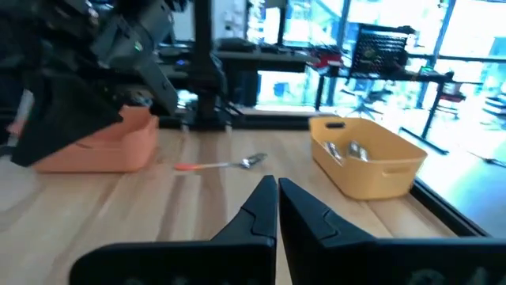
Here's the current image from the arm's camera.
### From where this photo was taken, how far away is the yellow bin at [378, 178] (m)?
0.391 m.

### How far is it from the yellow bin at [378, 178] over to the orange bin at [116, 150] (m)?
0.416 m.

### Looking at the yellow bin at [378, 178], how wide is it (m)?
0.203 m.

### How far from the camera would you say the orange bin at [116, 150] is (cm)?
41.2 cm.

